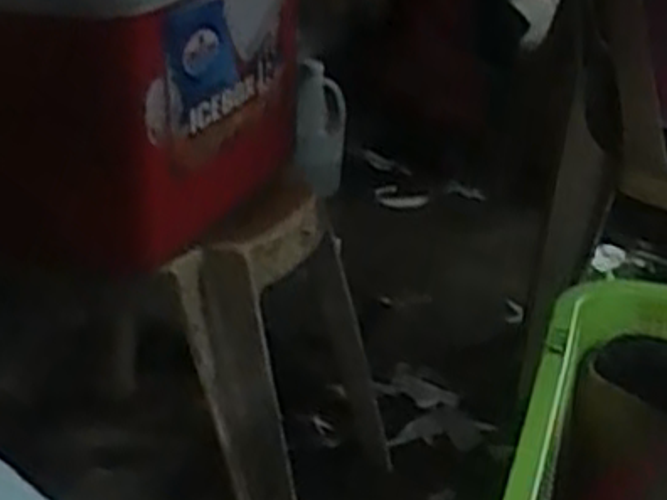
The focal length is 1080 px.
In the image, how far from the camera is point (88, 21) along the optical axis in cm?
87.4

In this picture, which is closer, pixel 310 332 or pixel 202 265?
pixel 202 265

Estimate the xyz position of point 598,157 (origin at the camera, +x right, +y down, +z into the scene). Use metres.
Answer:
(0.312, -0.109, 1.252)

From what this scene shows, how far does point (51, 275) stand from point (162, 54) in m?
0.266

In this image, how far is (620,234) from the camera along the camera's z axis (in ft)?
4.409

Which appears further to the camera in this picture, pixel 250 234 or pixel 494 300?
pixel 494 300

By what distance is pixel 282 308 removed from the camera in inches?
55.54

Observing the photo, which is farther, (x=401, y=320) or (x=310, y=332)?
(x=401, y=320)

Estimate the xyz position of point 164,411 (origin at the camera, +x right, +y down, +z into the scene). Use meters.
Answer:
(-0.222, 0.212, 1.441)

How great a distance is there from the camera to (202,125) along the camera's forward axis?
970 millimetres

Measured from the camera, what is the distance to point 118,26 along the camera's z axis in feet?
2.844

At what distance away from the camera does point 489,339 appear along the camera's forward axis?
1460 mm

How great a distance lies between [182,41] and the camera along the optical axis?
3.006 feet

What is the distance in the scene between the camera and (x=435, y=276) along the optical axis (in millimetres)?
1592

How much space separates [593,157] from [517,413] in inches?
13.05

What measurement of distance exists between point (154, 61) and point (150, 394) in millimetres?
658

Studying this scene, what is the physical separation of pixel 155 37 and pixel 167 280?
23.4 cm

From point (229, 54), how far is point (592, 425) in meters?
0.578

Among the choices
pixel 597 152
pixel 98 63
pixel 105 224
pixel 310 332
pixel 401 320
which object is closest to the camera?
pixel 98 63

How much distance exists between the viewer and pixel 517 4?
2087 mm

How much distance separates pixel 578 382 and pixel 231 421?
0.582 meters

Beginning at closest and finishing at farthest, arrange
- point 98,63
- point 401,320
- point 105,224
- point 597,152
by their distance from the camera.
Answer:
point 98,63 < point 105,224 < point 597,152 < point 401,320

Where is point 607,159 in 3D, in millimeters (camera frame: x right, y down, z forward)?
(319, -106, 1244)
